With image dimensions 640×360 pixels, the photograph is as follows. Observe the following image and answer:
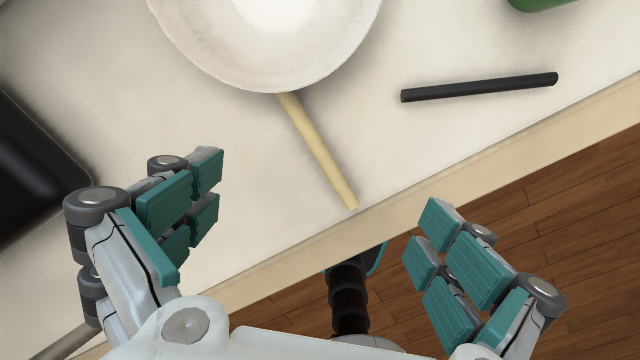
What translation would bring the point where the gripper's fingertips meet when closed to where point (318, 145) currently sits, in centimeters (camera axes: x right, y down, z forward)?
(-0.2, -5.0, 8.0)

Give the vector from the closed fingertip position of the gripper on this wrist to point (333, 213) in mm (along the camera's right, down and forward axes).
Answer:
(15, 20, 126)

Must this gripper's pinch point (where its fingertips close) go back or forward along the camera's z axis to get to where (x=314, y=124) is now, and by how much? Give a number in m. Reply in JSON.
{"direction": "forward", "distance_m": 0.088}

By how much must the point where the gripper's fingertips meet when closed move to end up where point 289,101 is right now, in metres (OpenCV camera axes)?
(-0.027, -0.086, 0.065)

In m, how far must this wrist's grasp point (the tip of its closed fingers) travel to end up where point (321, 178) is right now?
0.112

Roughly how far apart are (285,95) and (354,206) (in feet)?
0.418

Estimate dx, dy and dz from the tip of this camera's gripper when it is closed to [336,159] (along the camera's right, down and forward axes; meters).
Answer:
(0.016, -0.038, 0.102)

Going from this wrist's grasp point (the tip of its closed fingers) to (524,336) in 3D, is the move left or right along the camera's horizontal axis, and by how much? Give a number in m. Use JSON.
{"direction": "right", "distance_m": 0.057}

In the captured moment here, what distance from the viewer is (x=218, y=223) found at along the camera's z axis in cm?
28.0

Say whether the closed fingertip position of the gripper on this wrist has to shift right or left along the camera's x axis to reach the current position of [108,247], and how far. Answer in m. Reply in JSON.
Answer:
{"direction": "left", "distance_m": 0.055}

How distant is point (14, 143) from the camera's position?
20.5cm

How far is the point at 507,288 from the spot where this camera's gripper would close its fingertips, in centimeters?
9.3

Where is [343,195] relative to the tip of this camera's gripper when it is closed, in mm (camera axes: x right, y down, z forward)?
(23, -2, 100)

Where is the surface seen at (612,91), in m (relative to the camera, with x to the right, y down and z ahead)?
(0.262, -0.079, 0.218)

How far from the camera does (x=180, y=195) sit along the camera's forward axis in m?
0.097

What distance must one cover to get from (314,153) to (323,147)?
10mm

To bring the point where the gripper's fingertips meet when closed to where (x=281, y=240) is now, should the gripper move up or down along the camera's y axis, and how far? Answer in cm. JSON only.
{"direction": "down", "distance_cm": 5.4}

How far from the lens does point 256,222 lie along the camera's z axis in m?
0.279

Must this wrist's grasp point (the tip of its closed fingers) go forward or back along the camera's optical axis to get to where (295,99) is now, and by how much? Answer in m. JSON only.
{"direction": "forward", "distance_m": 0.067}
